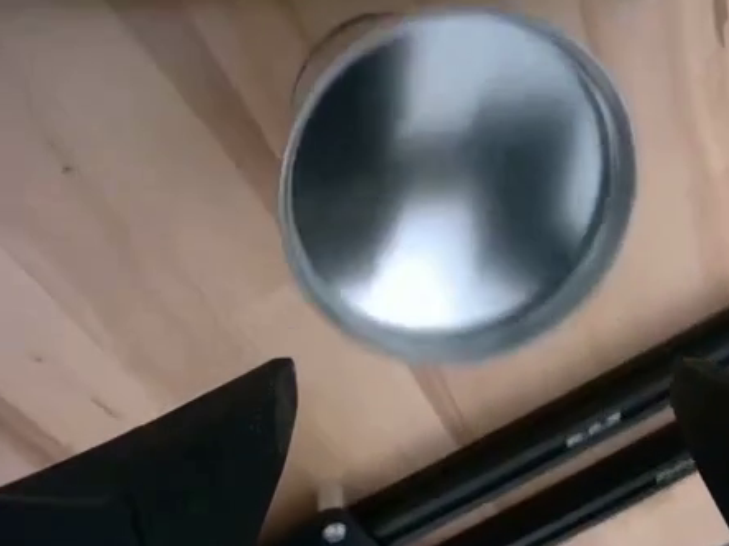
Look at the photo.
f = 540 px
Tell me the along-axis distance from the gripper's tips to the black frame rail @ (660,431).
About 13.5 centimeters
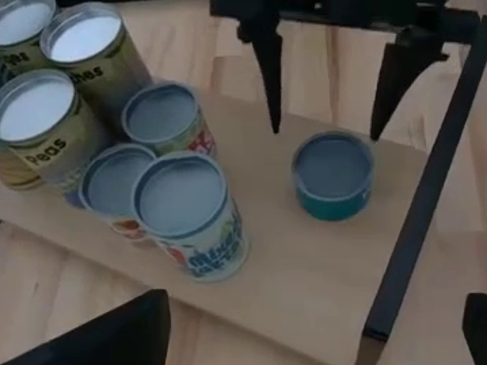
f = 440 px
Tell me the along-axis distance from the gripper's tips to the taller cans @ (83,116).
About 24.0 centimeters
